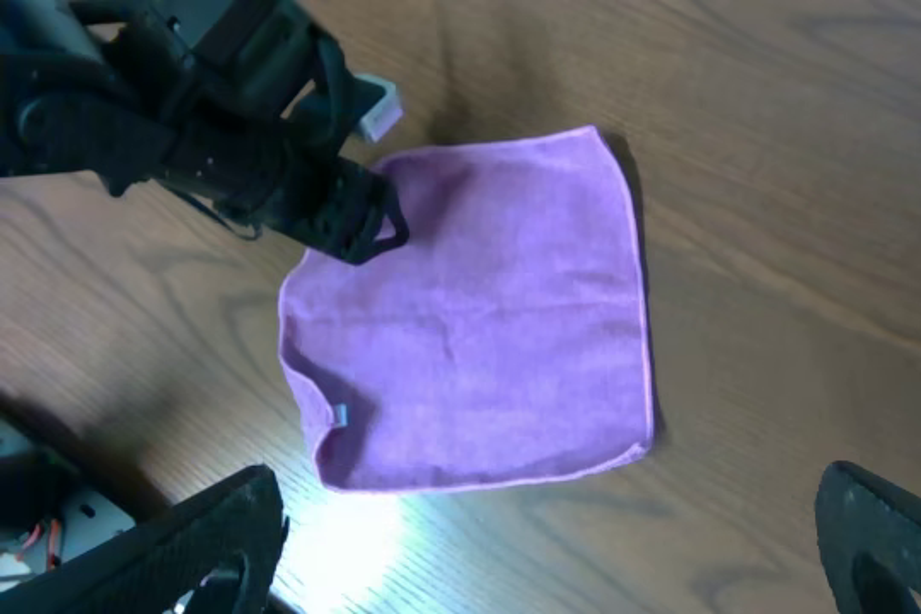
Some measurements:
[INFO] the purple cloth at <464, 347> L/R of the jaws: left
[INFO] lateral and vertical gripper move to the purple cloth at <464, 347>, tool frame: left: 0.063 m; down: 0.145 m
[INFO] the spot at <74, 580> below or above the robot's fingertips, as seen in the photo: below
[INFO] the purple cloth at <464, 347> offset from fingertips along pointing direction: 0.320 m
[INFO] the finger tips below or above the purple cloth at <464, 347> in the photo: below
